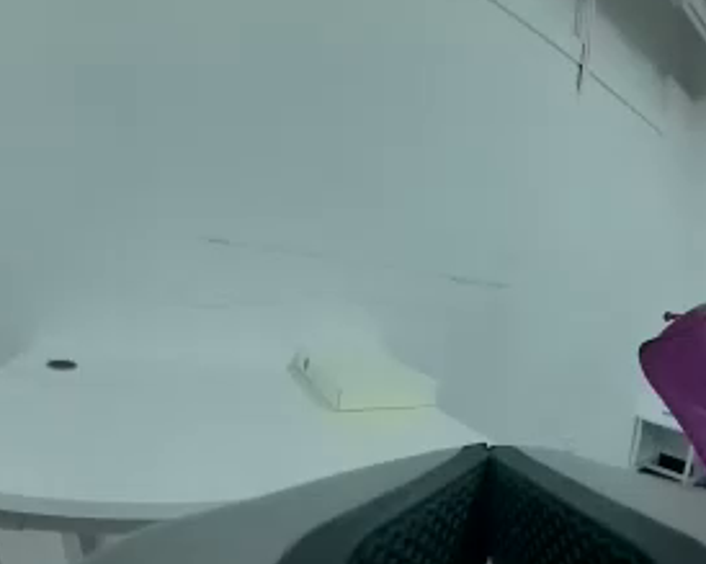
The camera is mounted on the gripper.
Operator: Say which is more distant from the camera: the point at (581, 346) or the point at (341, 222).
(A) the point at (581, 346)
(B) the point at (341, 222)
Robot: (A) the point at (581, 346)
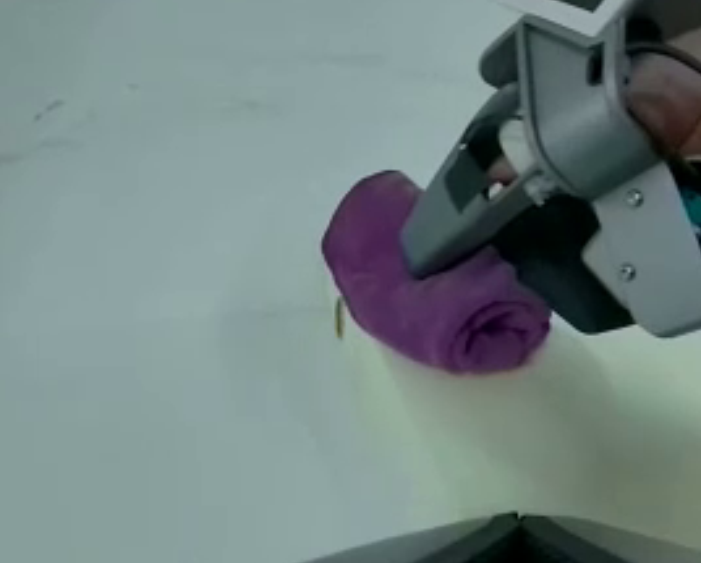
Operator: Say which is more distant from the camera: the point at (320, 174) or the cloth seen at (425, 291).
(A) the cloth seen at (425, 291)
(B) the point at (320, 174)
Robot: (B) the point at (320, 174)
